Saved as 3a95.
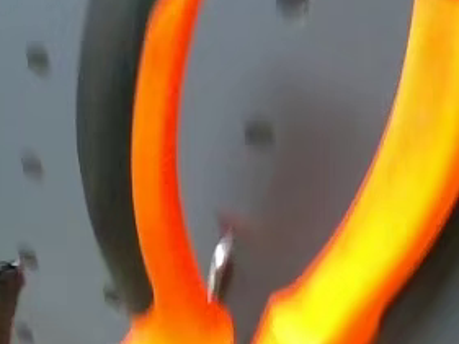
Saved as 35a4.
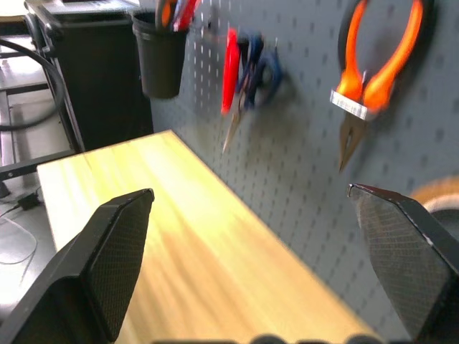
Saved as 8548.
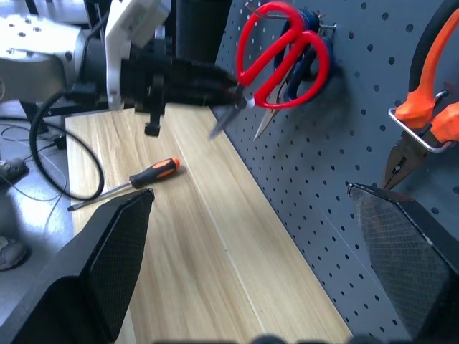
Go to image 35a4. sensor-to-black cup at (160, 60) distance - 41 centimetres
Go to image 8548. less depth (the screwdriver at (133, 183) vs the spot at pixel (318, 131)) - the spot at pixel (318, 131)
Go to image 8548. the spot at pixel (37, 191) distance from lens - 126 centimetres
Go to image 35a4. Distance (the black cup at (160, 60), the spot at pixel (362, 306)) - 42 centimetres
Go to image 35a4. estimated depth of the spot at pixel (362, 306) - 33 centimetres
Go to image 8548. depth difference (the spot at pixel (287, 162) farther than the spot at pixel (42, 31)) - 17 centimetres
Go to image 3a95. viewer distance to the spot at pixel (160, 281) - 10 centimetres
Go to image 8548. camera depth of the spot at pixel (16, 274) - 100 centimetres
